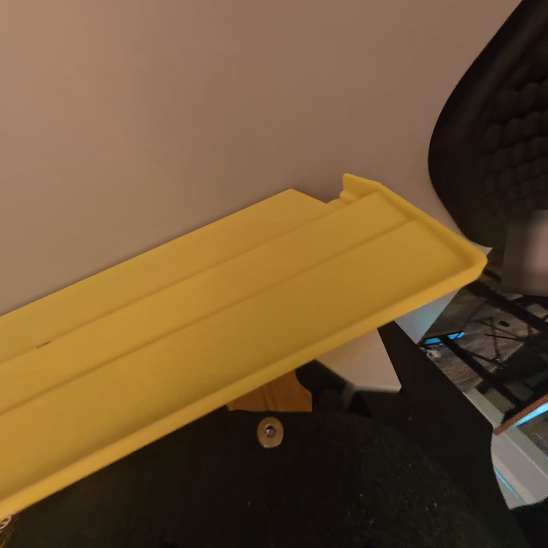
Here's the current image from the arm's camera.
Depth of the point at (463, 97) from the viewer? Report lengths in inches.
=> Around 5 inches
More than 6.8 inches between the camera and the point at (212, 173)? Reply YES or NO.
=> NO
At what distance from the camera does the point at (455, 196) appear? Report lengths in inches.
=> Around 7 inches
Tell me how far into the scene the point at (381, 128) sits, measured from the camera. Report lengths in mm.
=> Around 130 millimeters
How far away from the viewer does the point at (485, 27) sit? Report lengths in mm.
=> Around 117 millimeters
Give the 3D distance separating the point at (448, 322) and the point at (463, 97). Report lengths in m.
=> Around 2.56 meters
